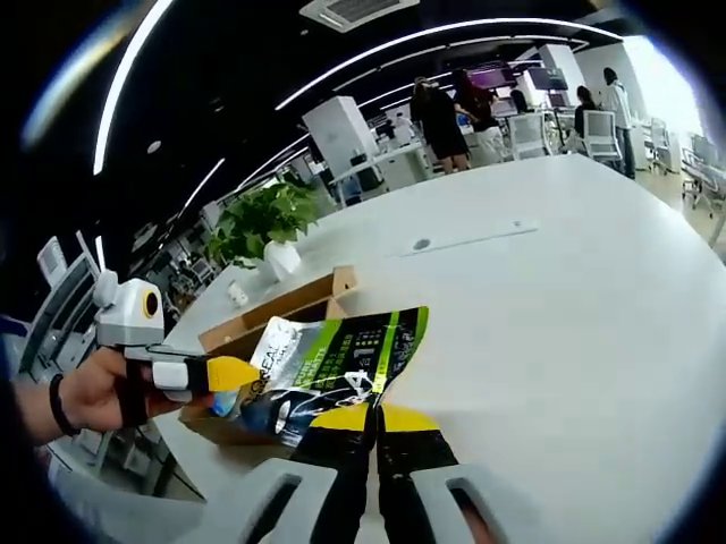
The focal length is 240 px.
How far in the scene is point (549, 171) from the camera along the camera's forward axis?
54.2 centimetres

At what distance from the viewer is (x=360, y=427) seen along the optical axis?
8.1 cm

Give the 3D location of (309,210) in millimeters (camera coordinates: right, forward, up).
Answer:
(-188, 670, 244)

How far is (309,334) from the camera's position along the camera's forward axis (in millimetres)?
199

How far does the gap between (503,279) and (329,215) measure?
1029 mm

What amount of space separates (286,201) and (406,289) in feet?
1.48

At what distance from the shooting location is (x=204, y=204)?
503.1 centimetres

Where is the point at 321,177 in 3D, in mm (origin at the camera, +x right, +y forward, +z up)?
(-1262, 5411, 2860)

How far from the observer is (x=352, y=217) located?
38.15 inches

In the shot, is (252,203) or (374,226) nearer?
(252,203)

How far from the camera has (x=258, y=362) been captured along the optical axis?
191mm

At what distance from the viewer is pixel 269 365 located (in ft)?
0.61

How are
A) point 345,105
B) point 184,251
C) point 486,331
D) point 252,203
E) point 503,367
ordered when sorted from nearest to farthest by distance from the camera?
point 503,367
point 486,331
point 252,203
point 345,105
point 184,251

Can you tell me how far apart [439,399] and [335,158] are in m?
5.81

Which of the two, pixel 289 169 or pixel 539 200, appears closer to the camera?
pixel 539 200

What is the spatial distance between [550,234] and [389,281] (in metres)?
0.32

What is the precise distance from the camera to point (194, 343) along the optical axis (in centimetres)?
70.9

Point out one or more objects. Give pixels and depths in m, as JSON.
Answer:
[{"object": "box", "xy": [306, 297], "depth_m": 0.479}, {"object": "pouch", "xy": [340, 363], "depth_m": 0.159}]
